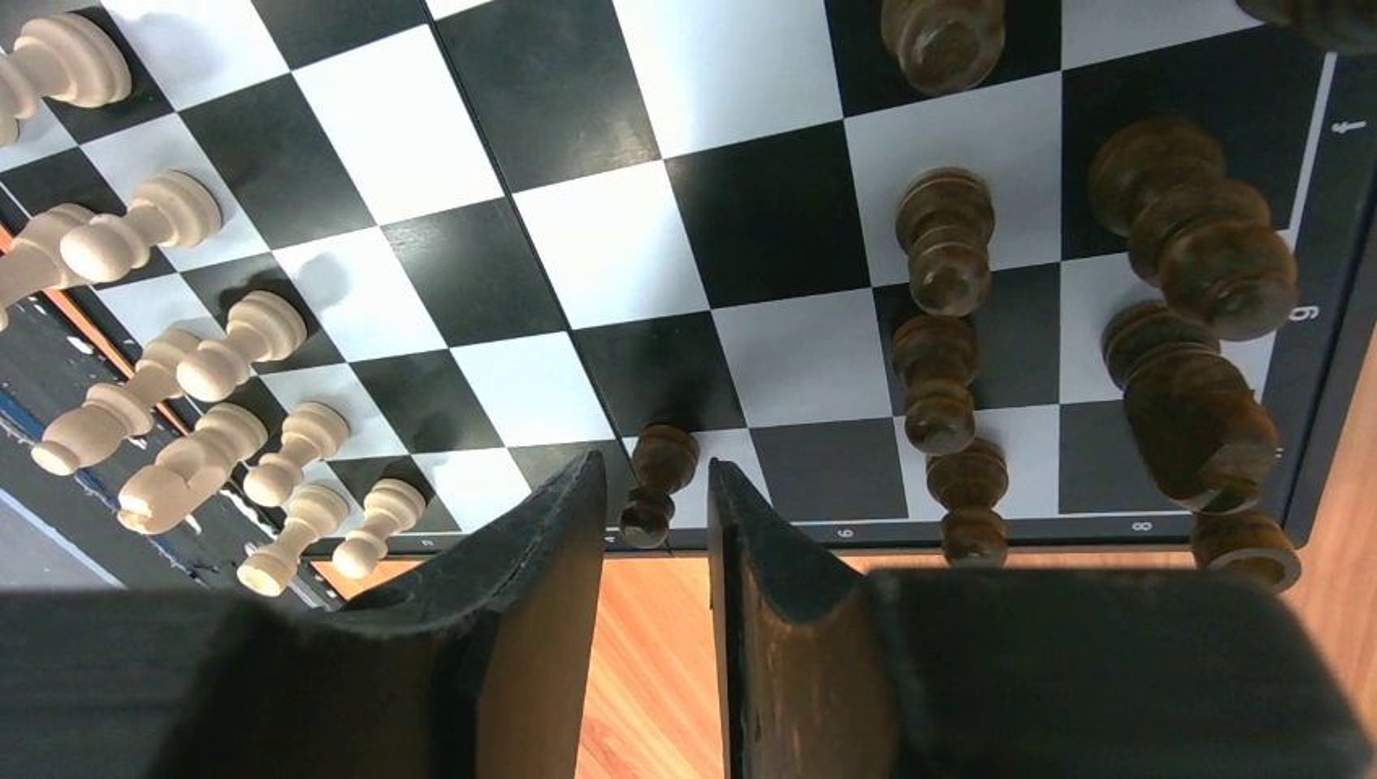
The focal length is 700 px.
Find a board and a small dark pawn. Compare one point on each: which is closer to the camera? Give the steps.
Board: at (557, 195), depth ≈ 13.2 cm
Small dark pawn: at (666, 447), depth ≈ 15.9 cm
Depths: 13.2 < 15.9
Closer: board
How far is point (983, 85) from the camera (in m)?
0.105
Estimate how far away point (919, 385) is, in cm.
11.9
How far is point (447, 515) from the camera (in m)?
0.205
